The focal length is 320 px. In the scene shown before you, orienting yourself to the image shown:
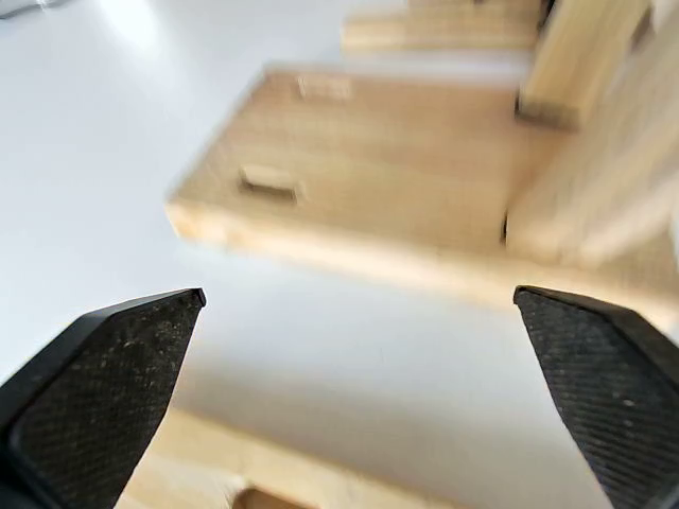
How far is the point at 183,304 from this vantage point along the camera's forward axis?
89 mm

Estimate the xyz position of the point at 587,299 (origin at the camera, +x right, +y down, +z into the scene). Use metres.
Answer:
(0.056, 0.006, 0.075)

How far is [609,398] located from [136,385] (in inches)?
3.80

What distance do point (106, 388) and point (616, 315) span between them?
0.334 feet

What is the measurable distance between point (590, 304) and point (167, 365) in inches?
3.91

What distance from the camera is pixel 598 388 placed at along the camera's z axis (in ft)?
0.21

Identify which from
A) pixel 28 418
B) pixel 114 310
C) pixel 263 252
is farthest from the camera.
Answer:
pixel 263 252

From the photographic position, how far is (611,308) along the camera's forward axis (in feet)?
0.22

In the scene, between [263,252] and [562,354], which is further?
[263,252]

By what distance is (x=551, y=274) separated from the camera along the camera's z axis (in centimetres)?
13.6

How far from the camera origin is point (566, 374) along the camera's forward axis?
7.5cm

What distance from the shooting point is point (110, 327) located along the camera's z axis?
0.06m

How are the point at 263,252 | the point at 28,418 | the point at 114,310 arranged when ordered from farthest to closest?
1. the point at 263,252
2. the point at 114,310
3. the point at 28,418

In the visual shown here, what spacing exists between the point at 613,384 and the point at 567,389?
14 mm

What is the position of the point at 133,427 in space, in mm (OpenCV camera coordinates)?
(-45, 32, 67)

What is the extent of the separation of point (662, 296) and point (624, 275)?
15 millimetres

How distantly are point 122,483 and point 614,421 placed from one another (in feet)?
0.32

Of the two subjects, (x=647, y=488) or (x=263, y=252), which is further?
(x=263, y=252)

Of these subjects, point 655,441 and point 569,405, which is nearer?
point 655,441

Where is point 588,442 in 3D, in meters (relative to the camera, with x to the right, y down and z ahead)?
(0.051, 0.035, 0.068)

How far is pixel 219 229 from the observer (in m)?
0.19

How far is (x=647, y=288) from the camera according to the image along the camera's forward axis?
0.13 metres

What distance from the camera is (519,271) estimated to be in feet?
0.46
